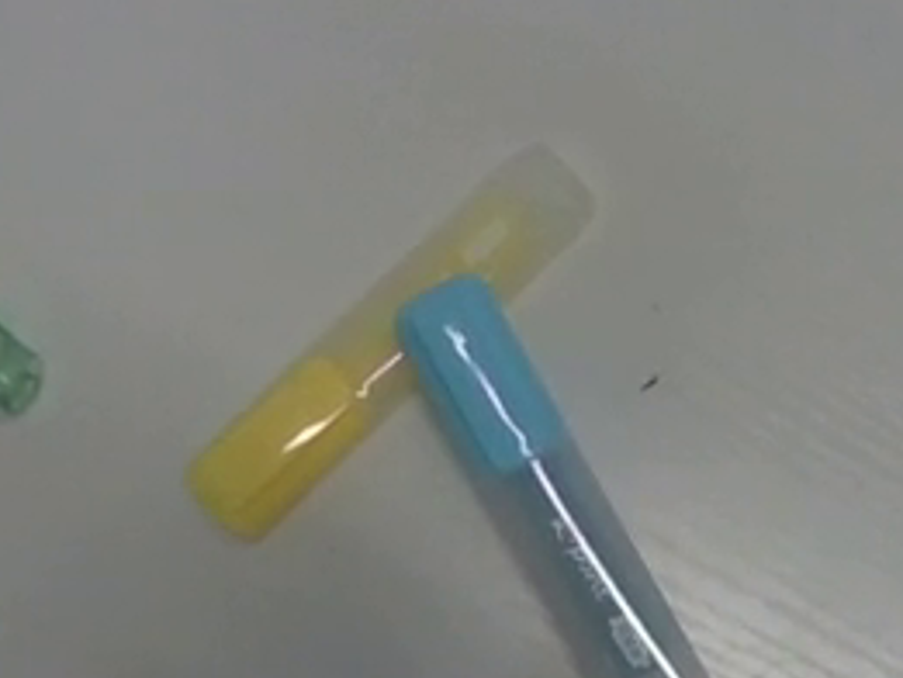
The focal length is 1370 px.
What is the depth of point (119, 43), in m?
0.346
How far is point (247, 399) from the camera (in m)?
0.332
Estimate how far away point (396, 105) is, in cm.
33.7
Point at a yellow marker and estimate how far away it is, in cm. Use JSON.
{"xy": [531, 209], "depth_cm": 33.0}
